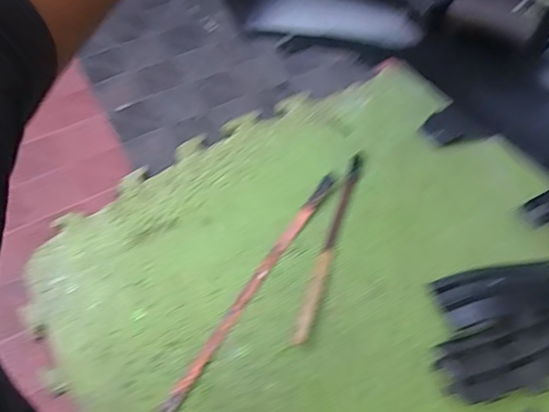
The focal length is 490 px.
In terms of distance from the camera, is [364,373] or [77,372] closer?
[364,373]

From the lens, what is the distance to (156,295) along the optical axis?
0.535 metres

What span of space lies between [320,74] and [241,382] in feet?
1.546

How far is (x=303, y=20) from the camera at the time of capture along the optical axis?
76.9cm

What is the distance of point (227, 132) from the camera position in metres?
0.624

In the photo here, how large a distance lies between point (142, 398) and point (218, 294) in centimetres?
12.6

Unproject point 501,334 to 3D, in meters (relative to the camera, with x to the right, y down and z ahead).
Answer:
(0.213, 0.120, 0.459)

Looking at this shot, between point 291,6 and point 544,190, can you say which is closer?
point 544,190

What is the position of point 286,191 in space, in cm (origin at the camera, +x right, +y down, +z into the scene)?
(1.4, -1.6, 56.4)

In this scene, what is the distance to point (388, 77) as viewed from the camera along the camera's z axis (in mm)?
686

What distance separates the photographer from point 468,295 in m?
0.475

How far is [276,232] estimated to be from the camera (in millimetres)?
543

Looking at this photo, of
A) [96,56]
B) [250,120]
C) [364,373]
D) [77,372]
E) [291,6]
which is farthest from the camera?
[96,56]

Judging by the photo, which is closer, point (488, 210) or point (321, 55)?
point (488, 210)

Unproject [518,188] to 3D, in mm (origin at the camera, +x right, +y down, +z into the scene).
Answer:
(272, -19, 549)

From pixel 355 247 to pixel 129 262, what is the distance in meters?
0.253

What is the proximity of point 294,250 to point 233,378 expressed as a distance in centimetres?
14.4

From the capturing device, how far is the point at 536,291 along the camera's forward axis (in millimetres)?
477

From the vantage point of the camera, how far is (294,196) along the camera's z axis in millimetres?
559

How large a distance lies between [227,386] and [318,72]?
1.576 ft

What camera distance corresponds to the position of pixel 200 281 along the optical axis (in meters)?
0.532

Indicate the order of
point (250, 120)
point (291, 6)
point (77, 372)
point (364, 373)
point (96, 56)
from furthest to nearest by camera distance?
point (96, 56) > point (291, 6) > point (250, 120) > point (77, 372) > point (364, 373)

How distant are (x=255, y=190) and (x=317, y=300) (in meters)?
0.150
